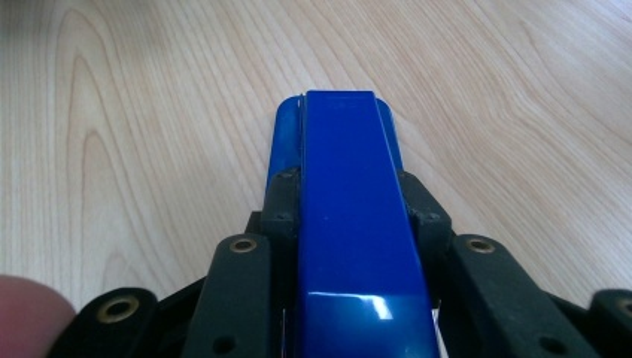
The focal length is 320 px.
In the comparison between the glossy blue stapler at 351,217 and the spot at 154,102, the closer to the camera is the glossy blue stapler at 351,217.
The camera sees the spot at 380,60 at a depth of 6.4 inches.
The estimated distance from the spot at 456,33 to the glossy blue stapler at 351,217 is 5.8 inches.
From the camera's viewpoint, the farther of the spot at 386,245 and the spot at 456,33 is the spot at 456,33.
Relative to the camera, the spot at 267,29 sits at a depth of 6.8 inches.
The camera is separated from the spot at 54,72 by 6.1 inches.
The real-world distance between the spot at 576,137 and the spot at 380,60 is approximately 3.7 inches.
